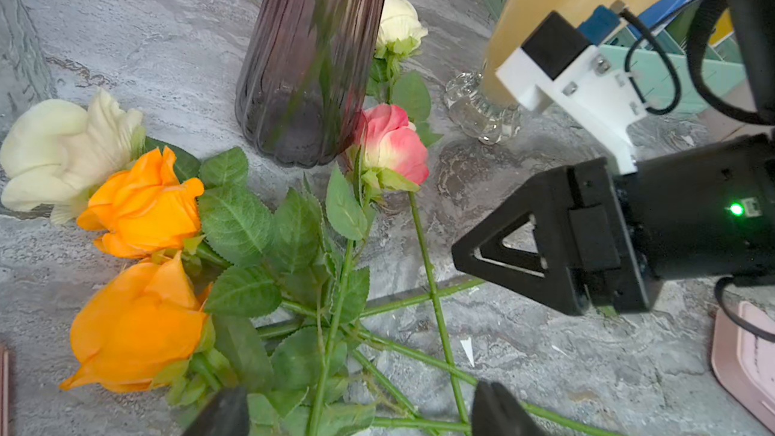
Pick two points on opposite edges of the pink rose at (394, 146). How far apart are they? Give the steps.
Physical size ≈ 4.9 cm
Endpoints: (361, 163), (418, 135)
Apparent size = √((418 − 361)² + (163 − 135)²) = 64 px
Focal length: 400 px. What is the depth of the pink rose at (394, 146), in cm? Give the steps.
Distance from the camera = focal length × physical size ÷ apparent size = 400 × 4.9 ÷ 64 = 30.6 cm
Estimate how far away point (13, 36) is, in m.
0.241
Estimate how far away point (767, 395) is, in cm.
33.3
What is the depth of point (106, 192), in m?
0.219
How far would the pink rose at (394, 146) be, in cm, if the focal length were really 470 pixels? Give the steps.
Distance from the camera = focal length × physical size ÷ apparent size = 470 × 4.9 ÷ 64 = 36.0 cm
